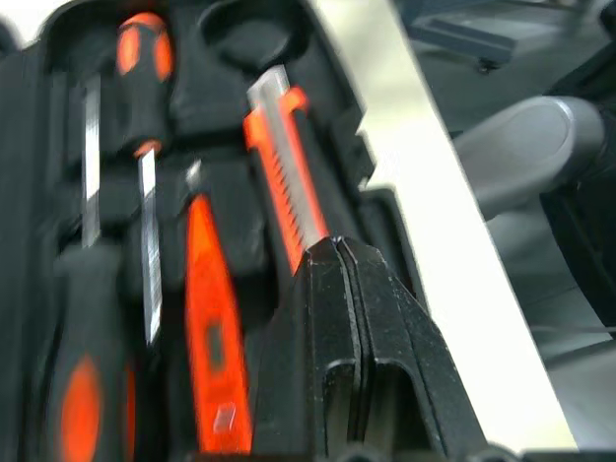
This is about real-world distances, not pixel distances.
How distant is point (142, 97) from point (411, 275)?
0.467 ft

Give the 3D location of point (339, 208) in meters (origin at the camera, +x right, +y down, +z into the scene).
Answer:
(0.012, -0.009, 0.151)

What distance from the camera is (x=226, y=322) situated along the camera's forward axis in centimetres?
13.6

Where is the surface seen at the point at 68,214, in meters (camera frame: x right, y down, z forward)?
(-0.095, -0.007, 0.152)

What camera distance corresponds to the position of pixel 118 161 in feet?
0.543

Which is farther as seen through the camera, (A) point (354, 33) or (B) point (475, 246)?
(A) point (354, 33)

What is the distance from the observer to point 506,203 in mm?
376

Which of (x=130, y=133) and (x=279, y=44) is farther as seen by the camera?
(x=279, y=44)

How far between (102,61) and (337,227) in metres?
0.150

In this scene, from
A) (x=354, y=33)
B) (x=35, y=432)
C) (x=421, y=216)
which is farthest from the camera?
(x=354, y=33)

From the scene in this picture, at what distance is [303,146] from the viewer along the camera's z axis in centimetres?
15.9

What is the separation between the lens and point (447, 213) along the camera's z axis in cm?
17.7

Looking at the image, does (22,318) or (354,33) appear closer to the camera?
(22,318)

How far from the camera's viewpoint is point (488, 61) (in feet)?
3.786

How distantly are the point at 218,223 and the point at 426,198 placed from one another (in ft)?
0.310

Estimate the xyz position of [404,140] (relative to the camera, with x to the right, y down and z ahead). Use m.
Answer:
(0.048, -0.045, 0.193)

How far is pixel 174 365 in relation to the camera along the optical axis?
0.137 m

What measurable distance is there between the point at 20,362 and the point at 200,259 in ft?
0.214

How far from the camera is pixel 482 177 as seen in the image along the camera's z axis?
1.237ft

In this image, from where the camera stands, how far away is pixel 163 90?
18.1 cm

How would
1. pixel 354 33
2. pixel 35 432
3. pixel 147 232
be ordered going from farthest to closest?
pixel 354 33, pixel 147 232, pixel 35 432

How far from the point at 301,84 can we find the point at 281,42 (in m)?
0.035

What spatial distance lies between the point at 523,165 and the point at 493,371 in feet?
0.856
